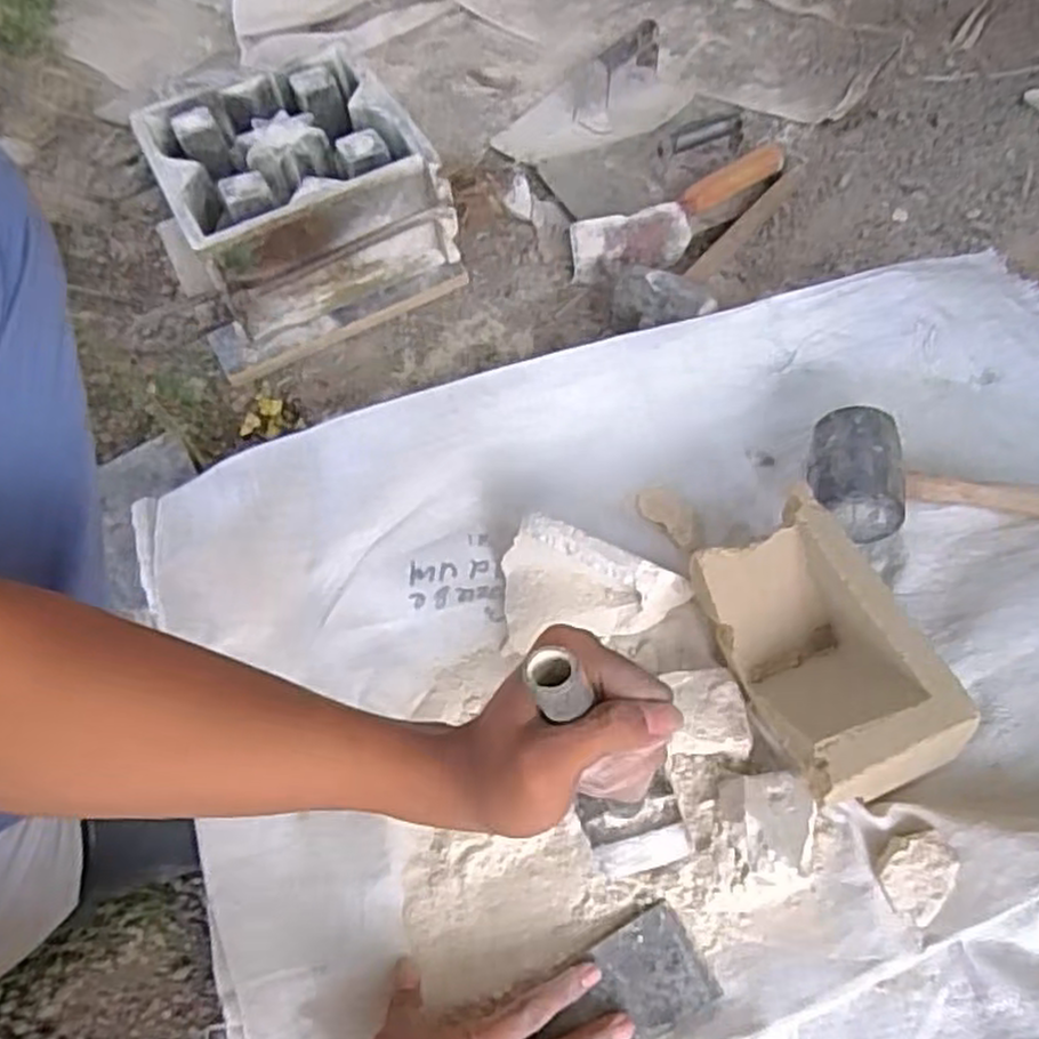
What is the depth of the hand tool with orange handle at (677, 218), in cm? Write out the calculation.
Endpoints: (569, 249), (785, 161)
Actual size ≈ 23.7 cm
Size in pixels = √((785 - 569)² + (249 - 161)²) = 233 px
Focal length ≈ 840 px
Depth = focal length × actual size / size in pixels = 840 × 23.7 / 233 = 85.4 cm
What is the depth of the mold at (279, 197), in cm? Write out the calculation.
Endpoints: (247, 75), (351, 337)
Actual size ≈ 27.3 cm
Size in pixels = √((351 - 247)² + (337 - 75)²) = 282 px
Depth = focal length × actual size / size in pixels = 840 × 27.3 / 282 = 81.3 cm
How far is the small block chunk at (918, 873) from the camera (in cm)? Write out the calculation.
Endpoints: (920, 831), (920, 928)
Actual size ≈ 6.2 cm
Size in pixels = 928 - 831 = 97 px
Depth = focal length × actual size / size in pixels = 840 × 6.2 / 97 = 53.7 cm
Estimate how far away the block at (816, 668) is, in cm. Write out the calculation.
Endpoints: (715, 547), (901, 788)
Actual size ≈ 20.9 cm
Size in pixels = √((901 - 715)² + (788 - 547)²) = 304 px
Depth = focal length × actual size / size in pixels = 840 × 20.9 / 304 = 57.8 cm
